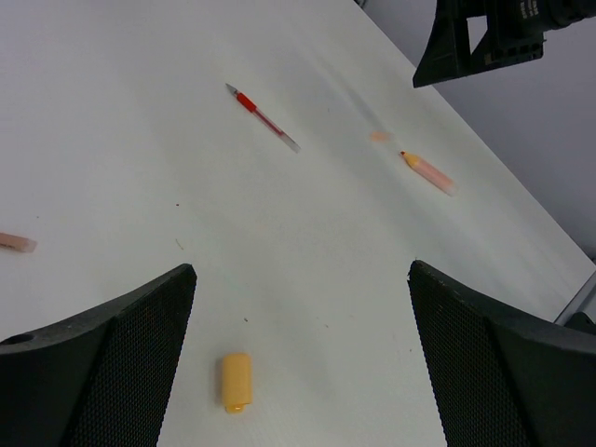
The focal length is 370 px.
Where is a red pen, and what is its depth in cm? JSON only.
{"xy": [264, 117], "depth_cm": 48.4}
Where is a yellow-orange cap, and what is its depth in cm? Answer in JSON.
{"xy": [236, 379], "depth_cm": 29.5}
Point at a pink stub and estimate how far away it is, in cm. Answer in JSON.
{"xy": [18, 242], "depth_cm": 30.0}
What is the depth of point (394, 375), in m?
0.363
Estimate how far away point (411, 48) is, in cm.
77.8
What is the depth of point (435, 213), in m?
0.511
